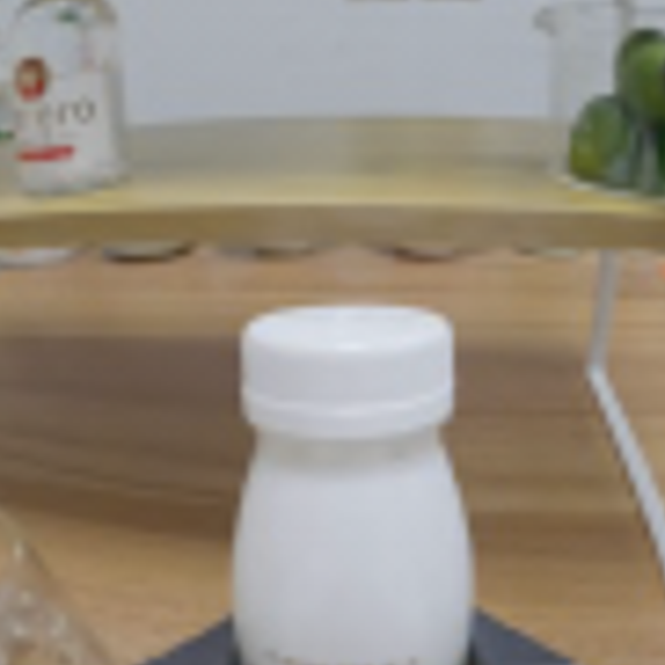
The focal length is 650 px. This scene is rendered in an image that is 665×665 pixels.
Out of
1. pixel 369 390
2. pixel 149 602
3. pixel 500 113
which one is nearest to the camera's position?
pixel 369 390

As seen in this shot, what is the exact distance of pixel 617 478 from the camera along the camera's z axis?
0.977 ft

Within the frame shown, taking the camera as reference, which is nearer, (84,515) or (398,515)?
(398,515)

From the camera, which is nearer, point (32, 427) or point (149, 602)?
point (149, 602)

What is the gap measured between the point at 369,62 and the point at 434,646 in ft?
6.457

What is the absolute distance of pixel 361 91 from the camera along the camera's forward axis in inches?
74.61

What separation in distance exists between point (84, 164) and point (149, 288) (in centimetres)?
37.9

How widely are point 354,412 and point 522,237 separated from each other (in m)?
0.091

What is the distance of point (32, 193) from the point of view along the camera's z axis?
0.627 feet

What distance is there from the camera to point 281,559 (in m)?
0.097

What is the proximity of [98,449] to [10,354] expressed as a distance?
164mm

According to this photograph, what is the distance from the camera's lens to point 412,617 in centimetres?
9.6

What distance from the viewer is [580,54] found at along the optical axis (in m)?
0.160

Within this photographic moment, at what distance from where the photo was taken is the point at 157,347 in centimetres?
45.0

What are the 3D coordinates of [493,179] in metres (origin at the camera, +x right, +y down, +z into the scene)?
(0.049, -0.047, 0.187)

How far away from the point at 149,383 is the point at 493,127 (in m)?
0.262

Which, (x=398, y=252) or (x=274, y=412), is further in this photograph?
(x=398, y=252)

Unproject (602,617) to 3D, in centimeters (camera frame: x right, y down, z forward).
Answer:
(10.7, 11.4, 22.0)

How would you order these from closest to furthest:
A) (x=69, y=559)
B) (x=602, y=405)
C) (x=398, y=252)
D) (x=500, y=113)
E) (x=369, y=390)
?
(x=369, y=390) → (x=69, y=559) → (x=602, y=405) → (x=398, y=252) → (x=500, y=113)

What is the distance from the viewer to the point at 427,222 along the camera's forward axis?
161 millimetres

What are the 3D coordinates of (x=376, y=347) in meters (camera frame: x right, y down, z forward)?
(0.006, 0.002, 0.090)

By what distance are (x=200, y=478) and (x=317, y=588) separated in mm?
231

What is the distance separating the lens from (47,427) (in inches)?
14.02
